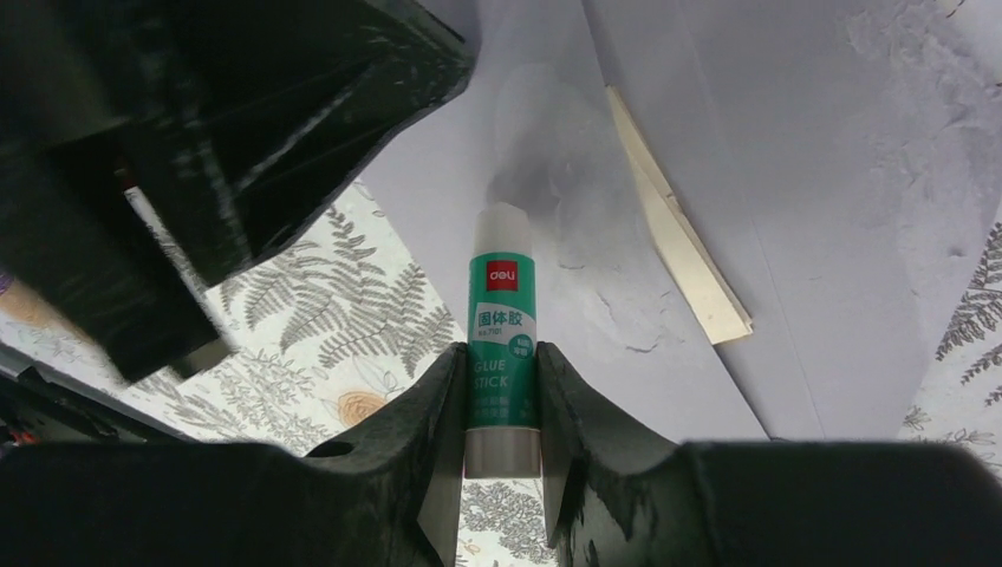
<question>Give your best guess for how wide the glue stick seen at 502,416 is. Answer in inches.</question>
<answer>0.7 inches.</answer>
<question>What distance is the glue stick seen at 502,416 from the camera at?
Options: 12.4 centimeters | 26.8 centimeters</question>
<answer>12.4 centimeters</answer>
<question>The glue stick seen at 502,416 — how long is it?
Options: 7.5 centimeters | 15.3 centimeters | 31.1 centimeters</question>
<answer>7.5 centimeters</answer>
